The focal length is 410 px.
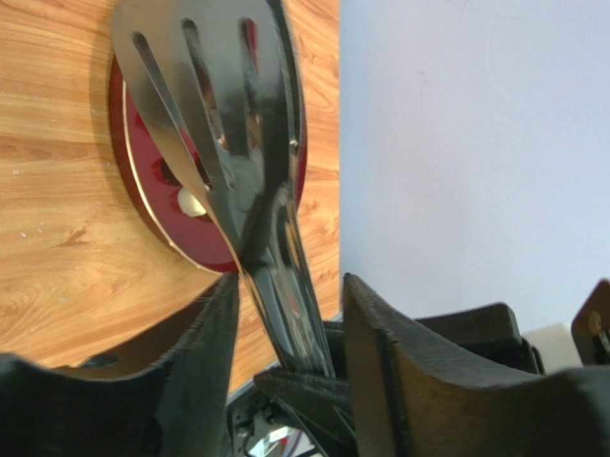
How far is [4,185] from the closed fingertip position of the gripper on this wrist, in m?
0.213

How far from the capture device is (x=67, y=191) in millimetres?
286

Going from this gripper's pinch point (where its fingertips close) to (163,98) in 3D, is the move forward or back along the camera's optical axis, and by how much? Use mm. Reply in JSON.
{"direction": "back", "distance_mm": 22}

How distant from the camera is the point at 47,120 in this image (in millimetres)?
271

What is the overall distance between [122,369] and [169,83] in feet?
0.296

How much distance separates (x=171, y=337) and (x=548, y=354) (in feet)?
0.640

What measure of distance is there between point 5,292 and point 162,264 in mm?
133

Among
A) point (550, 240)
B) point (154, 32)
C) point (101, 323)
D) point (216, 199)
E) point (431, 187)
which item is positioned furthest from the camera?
point (431, 187)

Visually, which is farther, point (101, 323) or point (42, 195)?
point (101, 323)

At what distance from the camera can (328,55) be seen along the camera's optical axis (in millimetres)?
677

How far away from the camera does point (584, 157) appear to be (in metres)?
0.633

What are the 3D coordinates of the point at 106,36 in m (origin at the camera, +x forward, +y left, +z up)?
(0.309, 0.152, 0.146)

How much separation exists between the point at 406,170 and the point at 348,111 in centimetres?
15.9

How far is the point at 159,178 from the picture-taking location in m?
0.359

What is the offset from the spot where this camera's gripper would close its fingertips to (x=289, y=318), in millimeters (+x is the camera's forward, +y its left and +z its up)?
(30, 2, -19)

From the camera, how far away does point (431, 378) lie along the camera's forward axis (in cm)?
6.0

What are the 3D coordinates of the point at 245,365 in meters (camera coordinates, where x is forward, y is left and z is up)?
(0.497, 0.073, -0.166)

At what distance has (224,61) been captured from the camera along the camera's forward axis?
122 millimetres

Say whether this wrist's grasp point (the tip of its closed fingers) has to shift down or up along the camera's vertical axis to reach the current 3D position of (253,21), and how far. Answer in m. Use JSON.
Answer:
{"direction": "up", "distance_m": 0.080}

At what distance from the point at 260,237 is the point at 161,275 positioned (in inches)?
9.57

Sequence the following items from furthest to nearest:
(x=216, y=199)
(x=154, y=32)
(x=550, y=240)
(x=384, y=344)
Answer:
(x=550, y=240)
(x=216, y=199)
(x=154, y=32)
(x=384, y=344)

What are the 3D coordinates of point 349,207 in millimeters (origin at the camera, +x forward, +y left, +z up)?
(806, -85, 40)

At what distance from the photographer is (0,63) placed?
0.802 feet

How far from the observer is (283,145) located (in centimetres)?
13.8

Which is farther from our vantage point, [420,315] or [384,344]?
[420,315]

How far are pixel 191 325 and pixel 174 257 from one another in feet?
1.005

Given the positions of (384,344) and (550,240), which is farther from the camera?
(550,240)
